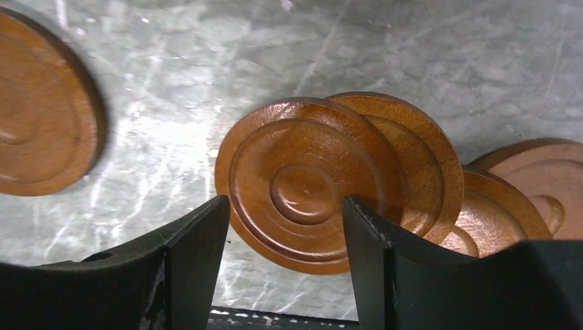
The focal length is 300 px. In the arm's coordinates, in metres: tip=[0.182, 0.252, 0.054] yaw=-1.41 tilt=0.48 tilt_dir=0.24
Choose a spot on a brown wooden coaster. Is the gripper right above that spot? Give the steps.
Brown wooden coaster: pixel (51, 106)
Where the gripper would land: (285, 199)
Gap right in the picture ≈ -0.133 m
Gap up in the picture ≈ 0.040 m
Picture right, in the arm's axes = (cos(yaw), sin(yaw)) = (cos(-1.41), sin(-1.41)) = (0.160, -0.987)
Picture up, in the arm's axes = (-sin(yaw), cos(yaw)) = (0.987, 0.160)
Move = gap right * picture right + gap up * picture up = -0.133 * (0.160, -0.987) + 0.040 * (0.987, 0.160) = (0.018, 0.138) m
Goal = tip + move = (0.182, 0.252) + (0.018, 0.138) = (0.200, 0.390) m
Distance to move = sqrt(0.018^2 + 0.138^2) = 0.139 m
Lined up (within 0.02 m)? 0.139 >= 0.02, so no
